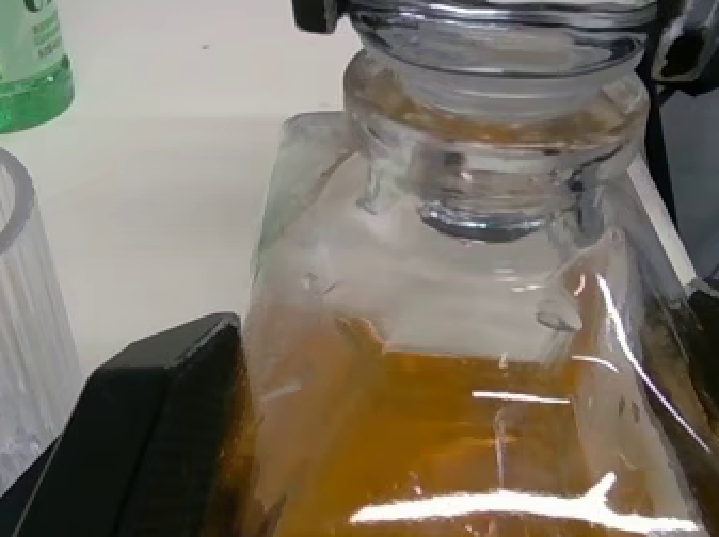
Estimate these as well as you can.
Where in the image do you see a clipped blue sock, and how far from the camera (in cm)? can't see any clipped blue sock
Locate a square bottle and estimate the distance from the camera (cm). x=506, y=484, 7.9 centimetres
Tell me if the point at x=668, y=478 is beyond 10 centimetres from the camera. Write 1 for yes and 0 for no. 0
